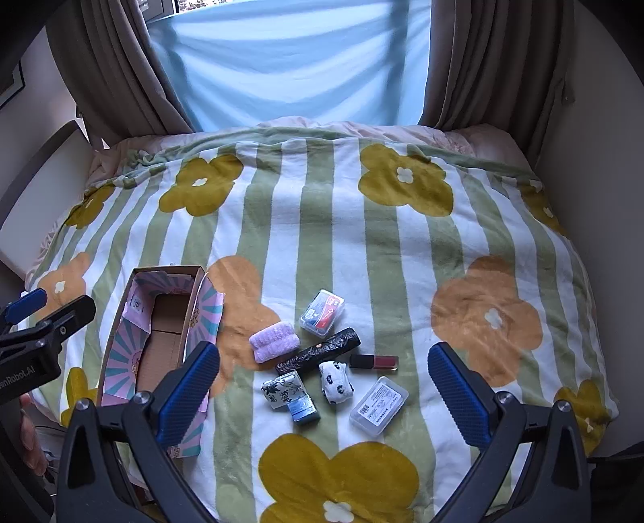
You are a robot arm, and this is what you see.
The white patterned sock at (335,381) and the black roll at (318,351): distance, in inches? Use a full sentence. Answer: As the crow flies, the white patterned sock at (335,381) to the black roll at (318,351) is 2.5 in.
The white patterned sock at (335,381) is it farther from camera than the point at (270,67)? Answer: No.
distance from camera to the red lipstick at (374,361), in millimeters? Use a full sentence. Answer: In this image, the depth of the red lipstick at (374,361) is roughly 386 mm.
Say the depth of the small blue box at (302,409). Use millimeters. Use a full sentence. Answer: Along the camera's viewing axis, the small blue box at (302,409) is 333 mm out.
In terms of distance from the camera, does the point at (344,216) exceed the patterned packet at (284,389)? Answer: Yes.
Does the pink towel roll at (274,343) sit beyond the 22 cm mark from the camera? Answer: Yes.
